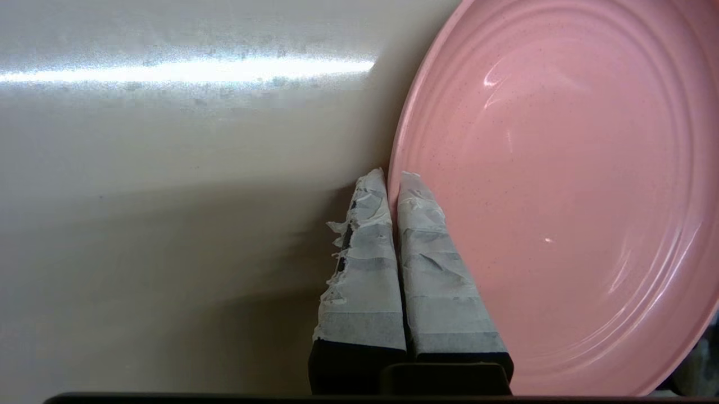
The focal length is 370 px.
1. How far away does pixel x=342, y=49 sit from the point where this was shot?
132 mm.
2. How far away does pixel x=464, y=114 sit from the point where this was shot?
151 mm.
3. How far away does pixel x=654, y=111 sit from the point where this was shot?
179 mm.
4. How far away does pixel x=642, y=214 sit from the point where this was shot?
190 mm.
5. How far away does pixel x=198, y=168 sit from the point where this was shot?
120 mm.
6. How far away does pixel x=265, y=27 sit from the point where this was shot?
121 mm.
